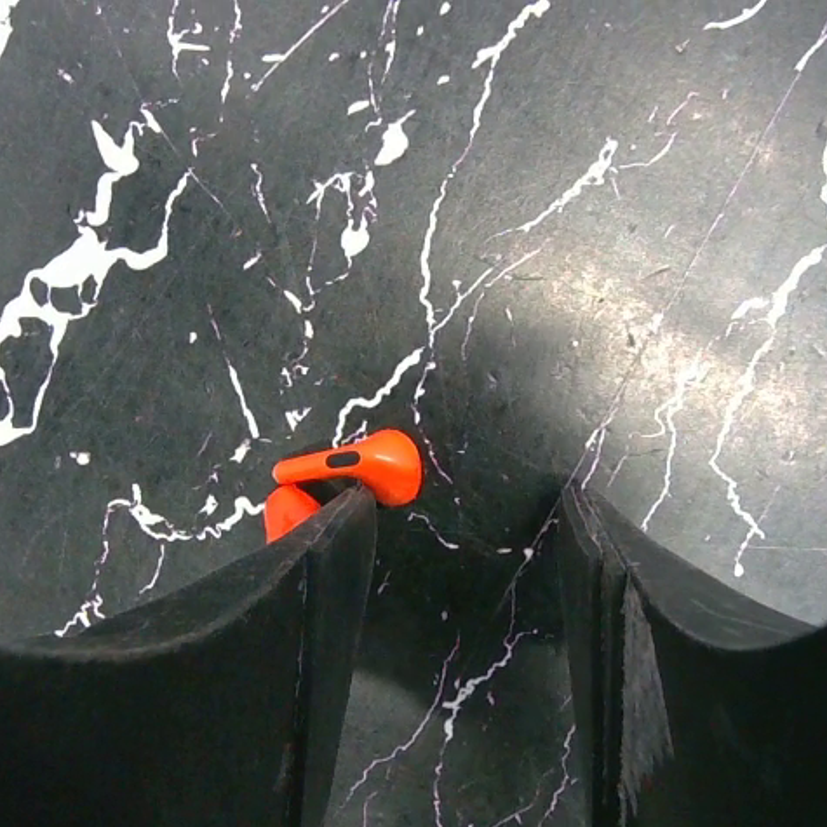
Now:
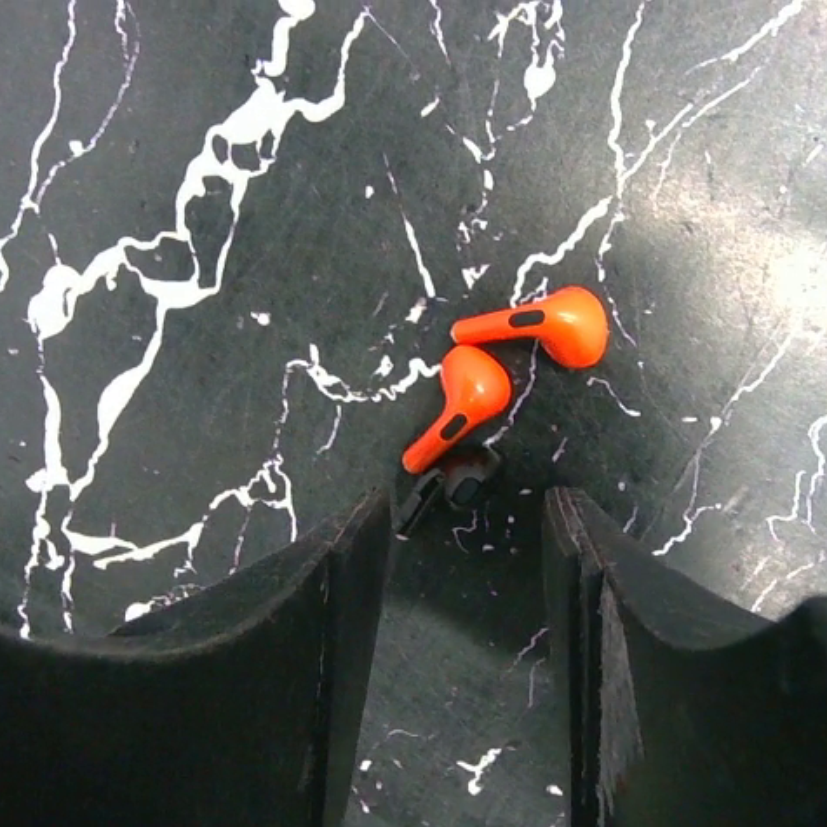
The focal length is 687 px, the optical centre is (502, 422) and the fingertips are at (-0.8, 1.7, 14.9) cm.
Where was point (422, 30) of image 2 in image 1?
[244, 192]
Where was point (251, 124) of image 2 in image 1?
[72, 269]
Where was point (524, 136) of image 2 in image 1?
[342, 290]
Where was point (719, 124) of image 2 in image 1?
[517, 285]
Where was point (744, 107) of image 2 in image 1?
[538, 271]
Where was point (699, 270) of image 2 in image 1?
[505, 414]
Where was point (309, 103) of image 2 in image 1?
[132, 252]
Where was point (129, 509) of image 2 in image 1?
out of view
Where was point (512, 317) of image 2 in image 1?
[329, 458]
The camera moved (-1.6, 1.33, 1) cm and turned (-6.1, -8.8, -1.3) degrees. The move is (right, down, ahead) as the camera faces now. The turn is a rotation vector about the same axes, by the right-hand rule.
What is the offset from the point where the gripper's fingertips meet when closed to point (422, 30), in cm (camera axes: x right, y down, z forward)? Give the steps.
In image 1: (244, 192)
Lens distortion: small
Corrected for the turn = (244, 192) rotated by (6.1, 8.8, 1.3) degrees = (357, 115)
Parallax in y = 115 - 30 = 85 px
Pixels from centre = 115 - 422 = -307 px
Depth = (focal length × move down - pixels from centre × move ahead) / parallax = (687 × 1.33 - (-307) × 1) / 85 = (913.71 - (-307)) / 85 = 1220.71 / 85 = 14.4 cm
Right of the camera = (x - centre x) × depth / focal length = (422 - 502) × 14.4 / 687 = -1.7 cm
Down from the camera = (y - centre y) × depth / focal length = (30 - 422) × 14.4 / 687 = -8.2 cm
From the fingertips = (right, down, depth) - fingertips = (-1.7, -8.2, 14.4) - (-0.8, 1.7, 14.9) = (-0.9, -9.9, -0.5) cm
Would closing now pinch that exact spot? no
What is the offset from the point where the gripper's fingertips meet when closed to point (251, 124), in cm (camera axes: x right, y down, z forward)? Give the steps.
In image 1: (72, 269)
Lens distortion: small
Corrected for the turn = (72, 269) rotated by (6.1, 8.8, 1.3) degrees = (201, 197)
Parallax in y = 197 - 124 = 73 px
Pixels from centre = 197 - 422 = -225 px
Depth = (focal length × move down - pixels from centre × move ahead) / parallax = (687 × 1.33 - (-225) × 1) / 73 = (913.71 - (-225)) / 73 = 1138.71 / 73 = 15.6 cm
Right of the camera = (x - centre x) × depth / focal length = (251 - 502) × 15.6 / 687 = -5.7 cm
Down from the camera = (y - centre y) × depth / focal length = (124 - 422) × 15.6 / 687 = -6.8 cm
From the fingertips = (right, down, depth) - fingertips = (-5.7, -6.8, 15.6) - (-0.8, 1.7, 14.9) = (-4.9, -8.5, 0.7) cm
Would closing now pinch that exact spot? no
